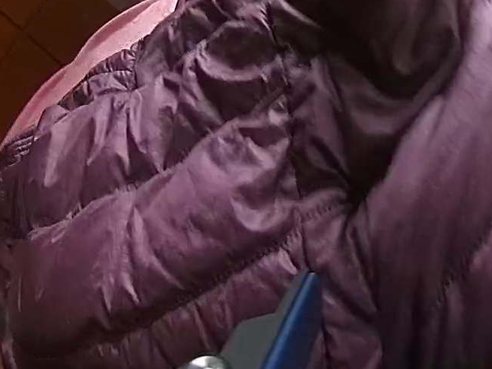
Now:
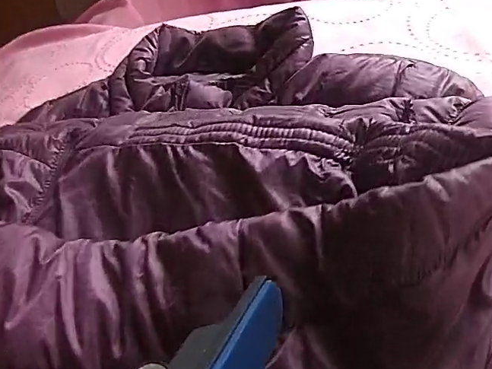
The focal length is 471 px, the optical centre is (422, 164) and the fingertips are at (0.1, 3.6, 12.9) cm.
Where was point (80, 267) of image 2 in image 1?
[148, 97]
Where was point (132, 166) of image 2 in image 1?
[187, 22]
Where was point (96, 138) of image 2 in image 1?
[160, 27]
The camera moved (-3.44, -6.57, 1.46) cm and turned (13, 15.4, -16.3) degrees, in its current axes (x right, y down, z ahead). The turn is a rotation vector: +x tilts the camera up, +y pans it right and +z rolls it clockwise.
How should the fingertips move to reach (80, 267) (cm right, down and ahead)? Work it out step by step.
Same point in image 1: (148, 97)
Lens distortion: too large to triangulate
Depth by eye ≈ 14.1 cm
Right of the camera ≈ -13.1 cm
Down from the camera ≈ 3.9 cm
Offset = (right, down, depth) - fingertips = (-13.1, 3.9, 14.1) - (0.1, 3.6, 12.9) = (-13.2, 0.3, 1.2) cm
Between the fingers? no
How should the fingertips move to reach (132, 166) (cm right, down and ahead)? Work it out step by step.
Same point in image 1: (187, 22)
Lens distortion: too large to triangulate
Depth by eye ≈ 17.9 cm
Right of the camera ≈ -12.8 cm
Down from the camera ≈ 0.1 cm
Offset = (right, down, depth) - fingertips = (-12.8, 0.1, 17.9) - (0.1, 3.6, 12.9) = (-12.9, -3.5, 5.0) cm
Between the fingers? no
